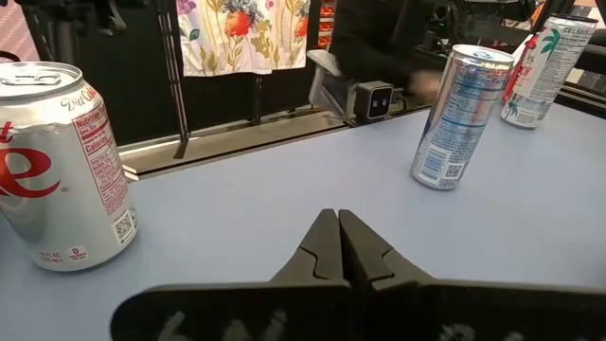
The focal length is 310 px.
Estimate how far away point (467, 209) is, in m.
0.299
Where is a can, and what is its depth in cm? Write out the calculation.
Position in the image: (66, 203)
Endpoints: (25, 62), (84, 267)
Size in pixels = √((84 − 25)² + (267 − 62)²) = 213 px
True size ≈ 12.8 cm
Depth = focal length × true size ÷ size in pixels = 310 × 12.8 ÷ 213 = 18.6 cm
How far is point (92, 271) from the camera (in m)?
0.204
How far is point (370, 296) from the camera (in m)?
0.065
